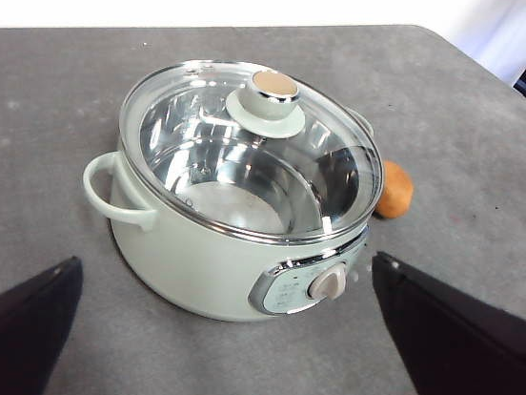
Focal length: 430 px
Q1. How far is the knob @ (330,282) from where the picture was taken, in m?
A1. 0.349

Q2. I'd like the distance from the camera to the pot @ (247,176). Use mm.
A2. 504

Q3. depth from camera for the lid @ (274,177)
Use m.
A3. 0.489

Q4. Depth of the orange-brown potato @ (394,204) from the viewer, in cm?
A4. 53.4

